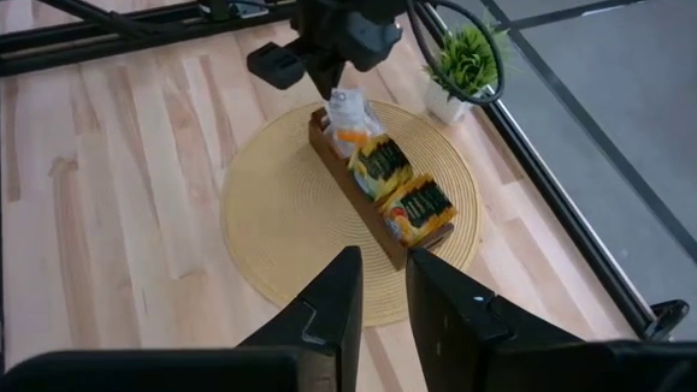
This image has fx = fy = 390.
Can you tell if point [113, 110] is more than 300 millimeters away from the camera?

yes

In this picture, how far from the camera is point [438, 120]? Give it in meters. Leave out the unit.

0.647

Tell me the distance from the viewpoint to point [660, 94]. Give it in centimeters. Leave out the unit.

193.8

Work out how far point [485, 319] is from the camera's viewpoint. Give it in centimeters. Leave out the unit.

6.7

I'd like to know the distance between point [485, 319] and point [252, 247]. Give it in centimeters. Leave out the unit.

48.1

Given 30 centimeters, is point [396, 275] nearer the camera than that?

no

